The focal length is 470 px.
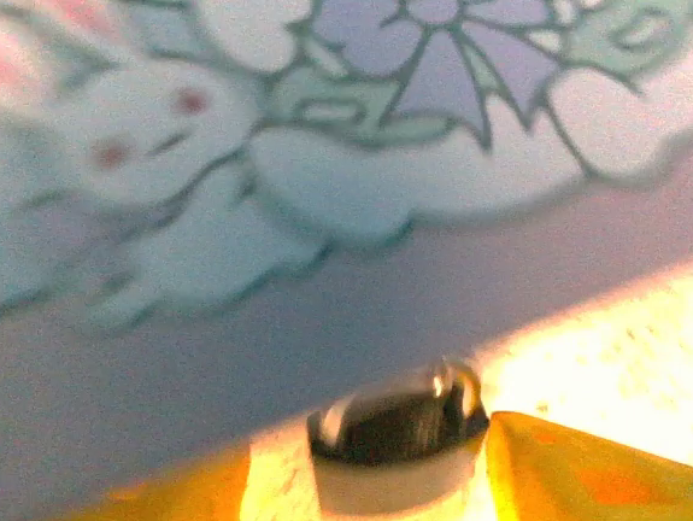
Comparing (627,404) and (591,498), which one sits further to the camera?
(627,404)

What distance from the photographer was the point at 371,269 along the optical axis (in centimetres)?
3.5

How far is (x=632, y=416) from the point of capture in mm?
113

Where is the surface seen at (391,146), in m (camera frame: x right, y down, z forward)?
(0.003, -0.009, 0.036)

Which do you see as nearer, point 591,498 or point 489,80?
point 489,80

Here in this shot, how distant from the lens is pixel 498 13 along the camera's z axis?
0.130 ft

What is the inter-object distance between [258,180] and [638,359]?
0.386ft

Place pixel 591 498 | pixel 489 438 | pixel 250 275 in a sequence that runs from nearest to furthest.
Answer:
pixel 250 275 < pixel 591 498 < pixel 489 438

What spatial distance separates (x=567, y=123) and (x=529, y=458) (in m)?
0.054

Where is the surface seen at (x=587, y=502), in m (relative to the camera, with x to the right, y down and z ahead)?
(0.031, 0.031, 0.058)

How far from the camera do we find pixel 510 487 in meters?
0.080

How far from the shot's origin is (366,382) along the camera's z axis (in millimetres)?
34

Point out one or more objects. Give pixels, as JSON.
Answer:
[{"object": "padlock", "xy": [397, 422]}]

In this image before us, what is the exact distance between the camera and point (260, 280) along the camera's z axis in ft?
0.112

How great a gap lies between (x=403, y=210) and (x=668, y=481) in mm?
59

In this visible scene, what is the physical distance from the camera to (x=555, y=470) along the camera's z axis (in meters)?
0.065

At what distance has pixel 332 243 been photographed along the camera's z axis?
0.035 m

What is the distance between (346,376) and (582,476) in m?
0.052
